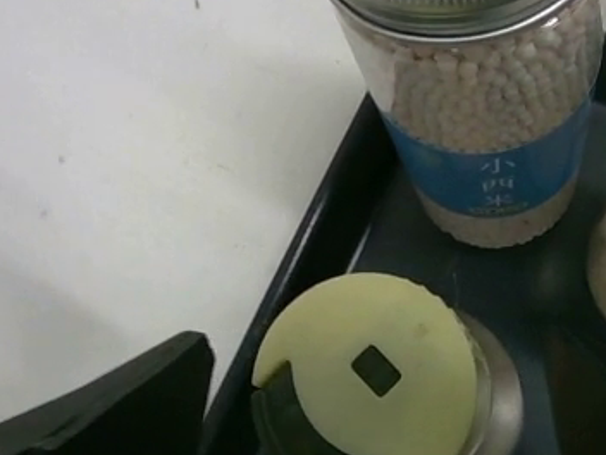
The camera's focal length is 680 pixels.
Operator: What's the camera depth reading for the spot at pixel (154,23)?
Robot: 32 cm
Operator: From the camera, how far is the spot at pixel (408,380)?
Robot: 13 cm
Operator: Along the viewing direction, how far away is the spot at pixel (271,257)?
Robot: 27 cm
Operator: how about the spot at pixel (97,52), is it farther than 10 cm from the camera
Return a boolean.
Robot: true
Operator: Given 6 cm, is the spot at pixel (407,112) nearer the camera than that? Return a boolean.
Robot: false
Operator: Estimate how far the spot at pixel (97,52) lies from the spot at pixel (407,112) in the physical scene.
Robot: 21 cm
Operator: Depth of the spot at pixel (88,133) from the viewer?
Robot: 31 cm
